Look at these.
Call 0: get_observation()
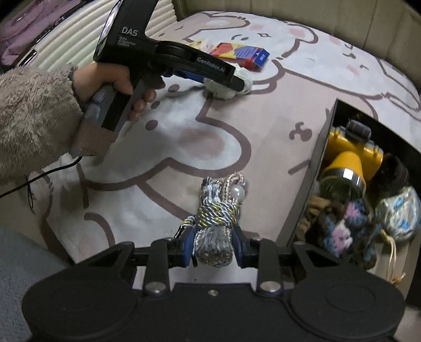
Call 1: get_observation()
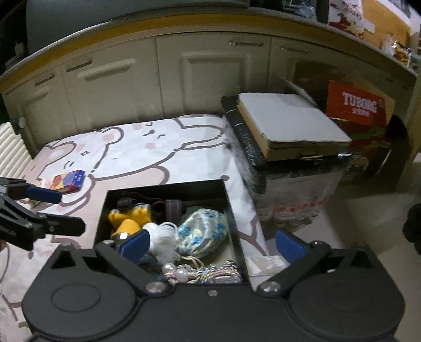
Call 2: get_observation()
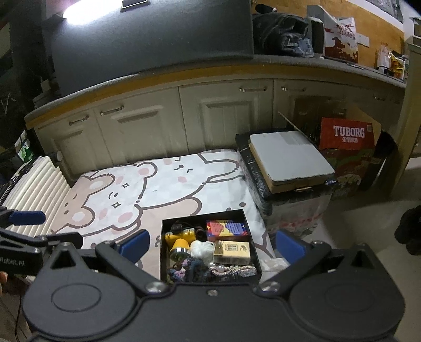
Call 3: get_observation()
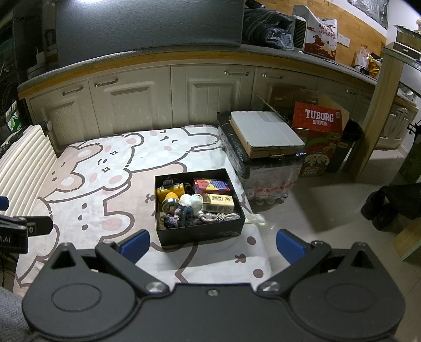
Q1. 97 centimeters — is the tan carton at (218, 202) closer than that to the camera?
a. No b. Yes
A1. b

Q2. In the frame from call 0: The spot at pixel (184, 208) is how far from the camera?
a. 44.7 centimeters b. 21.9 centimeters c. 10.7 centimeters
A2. b

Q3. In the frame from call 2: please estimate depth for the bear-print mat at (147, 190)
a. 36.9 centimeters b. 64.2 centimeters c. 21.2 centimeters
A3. b

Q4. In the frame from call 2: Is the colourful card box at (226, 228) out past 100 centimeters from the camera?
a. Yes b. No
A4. b

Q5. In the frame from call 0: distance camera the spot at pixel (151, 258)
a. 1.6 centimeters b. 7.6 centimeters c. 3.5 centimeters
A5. b

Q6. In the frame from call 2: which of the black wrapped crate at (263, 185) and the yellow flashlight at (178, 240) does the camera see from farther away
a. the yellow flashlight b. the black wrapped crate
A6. b

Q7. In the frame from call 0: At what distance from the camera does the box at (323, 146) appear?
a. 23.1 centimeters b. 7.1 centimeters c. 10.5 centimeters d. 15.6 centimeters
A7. d

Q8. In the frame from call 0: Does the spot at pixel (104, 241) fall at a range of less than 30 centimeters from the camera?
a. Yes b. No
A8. a

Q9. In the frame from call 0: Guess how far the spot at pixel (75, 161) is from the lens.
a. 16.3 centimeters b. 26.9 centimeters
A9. b

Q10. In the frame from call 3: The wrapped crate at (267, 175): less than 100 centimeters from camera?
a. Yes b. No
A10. a

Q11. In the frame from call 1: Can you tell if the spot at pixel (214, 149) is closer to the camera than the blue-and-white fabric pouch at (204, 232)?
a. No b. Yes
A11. a

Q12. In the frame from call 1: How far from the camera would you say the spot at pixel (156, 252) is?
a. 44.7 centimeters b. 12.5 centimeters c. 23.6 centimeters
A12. c

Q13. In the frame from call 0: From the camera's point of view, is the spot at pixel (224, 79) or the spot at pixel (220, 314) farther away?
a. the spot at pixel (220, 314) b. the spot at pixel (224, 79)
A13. b

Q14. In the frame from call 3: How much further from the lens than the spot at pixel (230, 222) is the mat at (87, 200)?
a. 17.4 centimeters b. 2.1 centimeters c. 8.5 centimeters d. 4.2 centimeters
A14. c

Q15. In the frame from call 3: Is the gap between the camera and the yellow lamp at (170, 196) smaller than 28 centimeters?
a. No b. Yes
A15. a

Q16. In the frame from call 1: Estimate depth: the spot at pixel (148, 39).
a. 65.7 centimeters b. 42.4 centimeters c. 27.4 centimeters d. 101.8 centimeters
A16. b

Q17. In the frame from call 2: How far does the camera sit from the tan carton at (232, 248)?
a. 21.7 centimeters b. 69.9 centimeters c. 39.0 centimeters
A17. c

